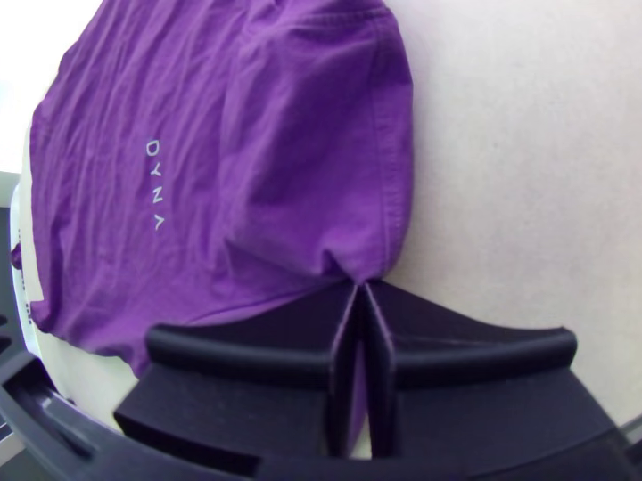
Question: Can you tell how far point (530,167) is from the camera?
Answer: The depth is 10 centimeters.

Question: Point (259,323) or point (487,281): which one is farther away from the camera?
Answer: Point (487,281), I'd say.

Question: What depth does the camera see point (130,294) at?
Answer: 20 centimeters.

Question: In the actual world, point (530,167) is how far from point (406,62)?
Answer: Around 7 centimeters.

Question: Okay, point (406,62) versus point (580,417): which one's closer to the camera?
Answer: Point (580,417), by the look of it.

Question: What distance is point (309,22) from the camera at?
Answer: It's 10 centimeters away.

